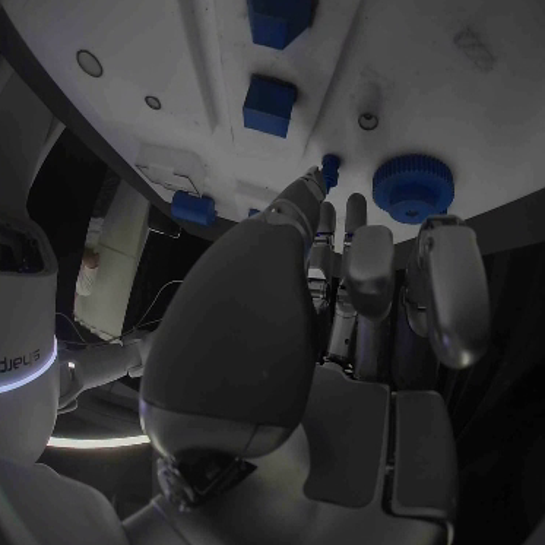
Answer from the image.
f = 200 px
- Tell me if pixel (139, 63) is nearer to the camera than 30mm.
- no
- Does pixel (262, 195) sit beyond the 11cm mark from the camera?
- yes
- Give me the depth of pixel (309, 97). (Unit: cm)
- It's 7.7cm away.
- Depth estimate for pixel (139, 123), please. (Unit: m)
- Approximately 0.120m.
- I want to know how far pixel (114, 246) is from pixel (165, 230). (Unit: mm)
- About 523mm, straight-line.
